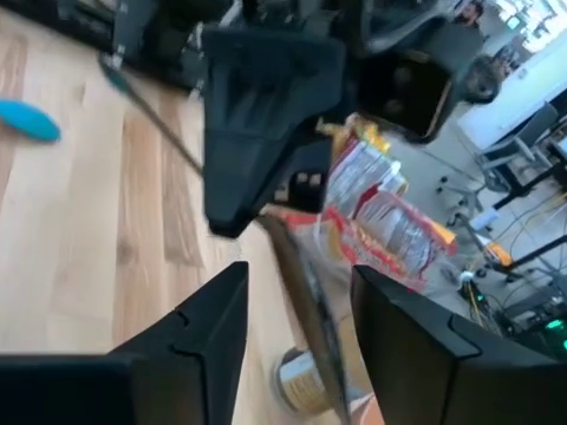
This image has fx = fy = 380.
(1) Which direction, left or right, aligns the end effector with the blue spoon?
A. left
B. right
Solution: A
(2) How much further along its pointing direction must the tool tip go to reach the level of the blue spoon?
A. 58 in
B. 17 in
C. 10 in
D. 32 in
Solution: C
